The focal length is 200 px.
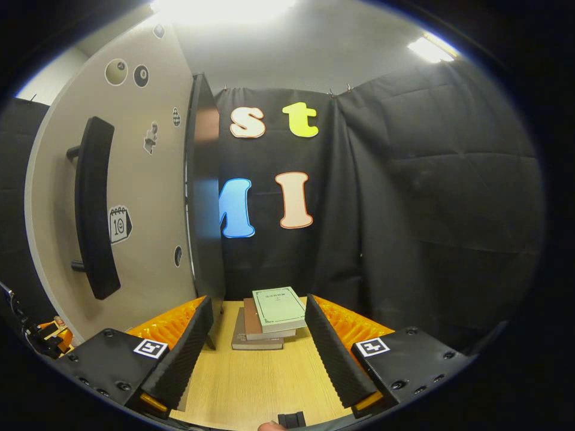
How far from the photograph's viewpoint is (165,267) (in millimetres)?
244

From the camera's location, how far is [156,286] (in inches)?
8.11

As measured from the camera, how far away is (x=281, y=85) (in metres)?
0.902

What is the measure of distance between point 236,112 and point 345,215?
31.17 inches

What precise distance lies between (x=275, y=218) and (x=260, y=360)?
65.6 cm

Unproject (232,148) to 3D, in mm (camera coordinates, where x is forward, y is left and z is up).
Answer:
(809, 243, 353)

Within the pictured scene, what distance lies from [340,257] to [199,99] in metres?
0.904

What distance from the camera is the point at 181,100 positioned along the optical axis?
0.289 m

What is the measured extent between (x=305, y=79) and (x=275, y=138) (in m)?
0.608

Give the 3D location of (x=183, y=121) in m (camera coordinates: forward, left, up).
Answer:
(0.318, 0.211, 0.233)

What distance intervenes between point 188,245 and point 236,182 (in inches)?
20.09

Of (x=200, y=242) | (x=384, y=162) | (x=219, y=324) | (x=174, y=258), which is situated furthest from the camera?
(x=384, y=162)

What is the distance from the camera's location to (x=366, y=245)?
82.4 centimetres

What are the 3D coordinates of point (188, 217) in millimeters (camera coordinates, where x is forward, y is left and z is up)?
(355, 203, -4)

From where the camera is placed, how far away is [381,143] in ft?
2.421

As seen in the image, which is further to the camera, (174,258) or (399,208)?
(399,208)

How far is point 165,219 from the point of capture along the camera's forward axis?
0.856 feet

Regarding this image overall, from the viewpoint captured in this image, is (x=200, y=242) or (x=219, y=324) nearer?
(x=200, y=242)

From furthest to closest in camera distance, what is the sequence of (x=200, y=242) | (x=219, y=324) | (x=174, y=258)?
(x=219, y=324)
(x=200, y=242)
(x=174, y=258)

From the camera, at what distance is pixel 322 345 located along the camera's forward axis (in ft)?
0.296

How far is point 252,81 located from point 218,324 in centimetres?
137.5

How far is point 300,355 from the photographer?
16.29 inches

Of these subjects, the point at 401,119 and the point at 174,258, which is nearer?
the point at 174,258
